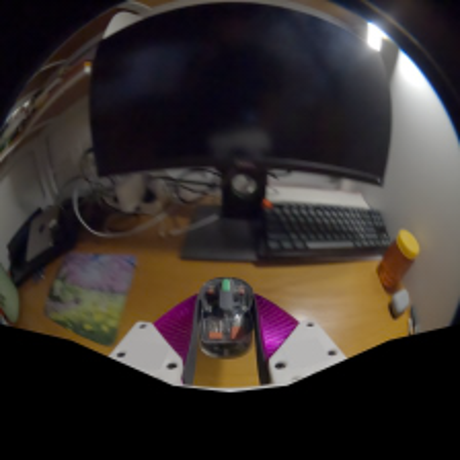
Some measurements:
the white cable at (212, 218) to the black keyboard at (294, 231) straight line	198 millimetres.
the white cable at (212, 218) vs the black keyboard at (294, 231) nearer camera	The black keyboard.
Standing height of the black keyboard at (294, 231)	72 millimetres.
